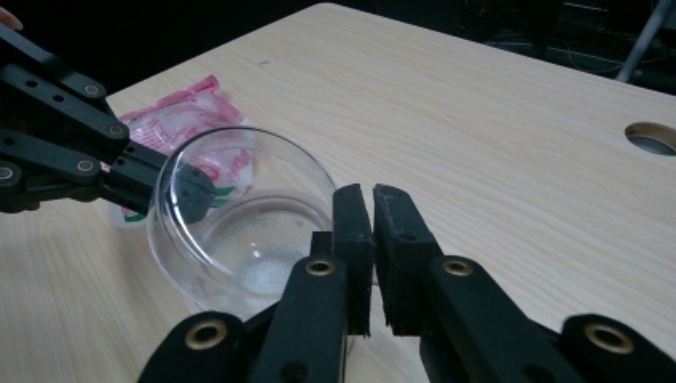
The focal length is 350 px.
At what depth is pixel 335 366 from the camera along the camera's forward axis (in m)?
0.047

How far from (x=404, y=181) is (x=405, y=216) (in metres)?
0.232

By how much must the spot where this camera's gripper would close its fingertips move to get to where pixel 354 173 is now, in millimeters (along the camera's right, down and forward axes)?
(7, -23, 213)

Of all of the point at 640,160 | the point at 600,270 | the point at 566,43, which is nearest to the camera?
the point at 600,270

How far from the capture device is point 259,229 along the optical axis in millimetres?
169

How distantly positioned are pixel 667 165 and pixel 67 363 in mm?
489

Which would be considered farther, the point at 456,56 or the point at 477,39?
the point at 477,39

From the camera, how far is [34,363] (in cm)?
23.1

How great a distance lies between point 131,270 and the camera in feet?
0.901

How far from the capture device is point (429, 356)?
7.0cm

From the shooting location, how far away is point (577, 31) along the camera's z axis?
1755 millimetres

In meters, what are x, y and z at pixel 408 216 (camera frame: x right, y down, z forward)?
(0.018, 0.006, 0.086)

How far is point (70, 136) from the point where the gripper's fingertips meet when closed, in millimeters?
141

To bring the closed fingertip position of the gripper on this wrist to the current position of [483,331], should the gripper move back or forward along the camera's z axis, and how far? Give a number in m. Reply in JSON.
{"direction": "back", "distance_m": 0.060}

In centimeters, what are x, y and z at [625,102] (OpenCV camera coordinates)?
(30.3, -9.3, 36.1)

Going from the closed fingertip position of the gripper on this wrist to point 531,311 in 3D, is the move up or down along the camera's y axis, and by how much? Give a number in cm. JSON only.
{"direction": "down", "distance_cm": 7.2}

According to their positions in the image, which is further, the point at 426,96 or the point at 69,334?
the point at 426,96

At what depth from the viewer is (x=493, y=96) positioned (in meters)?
0.390

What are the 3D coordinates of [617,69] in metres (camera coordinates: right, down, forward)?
(1.207, -0.524, 1.480)

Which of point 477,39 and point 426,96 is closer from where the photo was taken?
point 426,96

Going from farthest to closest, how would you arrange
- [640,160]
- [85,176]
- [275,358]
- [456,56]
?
[456,56] > [640,160] > [85,176] > [275,358]

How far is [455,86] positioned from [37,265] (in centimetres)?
45.0

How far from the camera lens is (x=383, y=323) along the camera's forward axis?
0.748ft

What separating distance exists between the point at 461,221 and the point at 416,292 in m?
0.218

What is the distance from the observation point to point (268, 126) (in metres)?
0.389

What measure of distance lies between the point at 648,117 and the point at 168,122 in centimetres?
47.1
